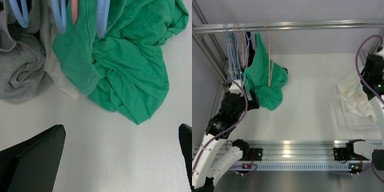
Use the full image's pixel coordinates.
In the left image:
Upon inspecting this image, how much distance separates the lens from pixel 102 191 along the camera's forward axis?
0.350 m

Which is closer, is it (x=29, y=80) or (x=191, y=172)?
(x=191, y=172)

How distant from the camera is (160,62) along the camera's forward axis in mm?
404

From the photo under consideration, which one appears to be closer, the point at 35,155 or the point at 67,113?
the point at 35,155

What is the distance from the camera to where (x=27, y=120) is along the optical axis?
382mm

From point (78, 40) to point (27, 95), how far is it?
24.5cm

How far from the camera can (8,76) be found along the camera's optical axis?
1.169 feet

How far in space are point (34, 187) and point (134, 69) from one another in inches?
12.72

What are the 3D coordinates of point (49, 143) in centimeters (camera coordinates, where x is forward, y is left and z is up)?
(12.2, 2.8, -2.9)

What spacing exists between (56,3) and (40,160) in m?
0.084

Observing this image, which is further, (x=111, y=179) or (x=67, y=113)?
(x=67, y=113)

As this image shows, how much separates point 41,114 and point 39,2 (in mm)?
193

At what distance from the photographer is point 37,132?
377 mm

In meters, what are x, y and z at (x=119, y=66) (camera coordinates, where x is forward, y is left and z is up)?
(0.387, -0.048, 0.058)

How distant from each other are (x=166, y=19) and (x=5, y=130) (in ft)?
1.216

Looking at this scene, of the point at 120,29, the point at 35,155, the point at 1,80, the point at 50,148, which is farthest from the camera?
the point at 120,29

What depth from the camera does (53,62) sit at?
1.274ft

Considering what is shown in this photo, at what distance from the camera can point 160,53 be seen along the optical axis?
0.410 m

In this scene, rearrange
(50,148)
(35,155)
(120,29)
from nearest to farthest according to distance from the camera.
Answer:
(35,155) < (50,148) < (120,29)

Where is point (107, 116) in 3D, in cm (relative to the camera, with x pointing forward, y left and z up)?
(38.8, -2.3, -4.1)

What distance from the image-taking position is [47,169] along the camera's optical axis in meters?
0.118

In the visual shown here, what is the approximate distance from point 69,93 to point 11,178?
310mm

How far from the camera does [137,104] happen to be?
378mm
